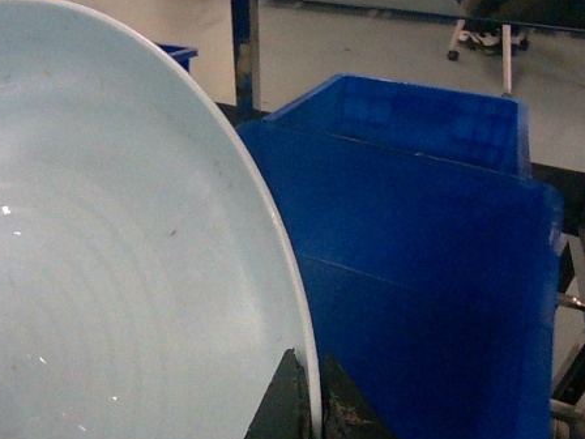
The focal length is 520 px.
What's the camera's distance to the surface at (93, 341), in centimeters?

12.0

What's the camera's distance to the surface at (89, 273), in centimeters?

12.3

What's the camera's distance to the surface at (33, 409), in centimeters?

12.2

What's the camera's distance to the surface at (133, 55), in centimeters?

10.8

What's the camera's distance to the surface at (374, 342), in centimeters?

53.4

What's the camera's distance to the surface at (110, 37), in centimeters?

10.9

